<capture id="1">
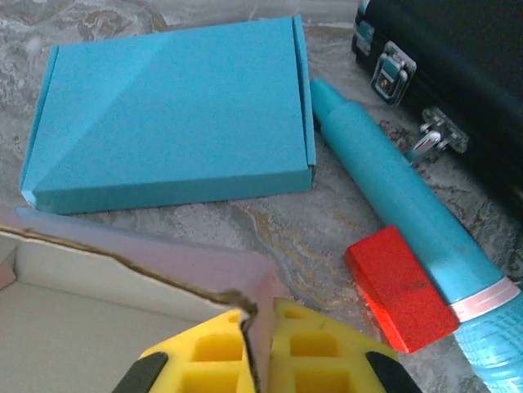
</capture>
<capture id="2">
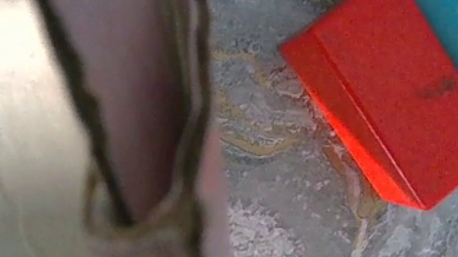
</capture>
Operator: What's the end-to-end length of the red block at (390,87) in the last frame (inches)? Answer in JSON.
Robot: {"answer_in": 2.3}
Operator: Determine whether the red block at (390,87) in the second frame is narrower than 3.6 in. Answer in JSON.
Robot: {"answer": true}
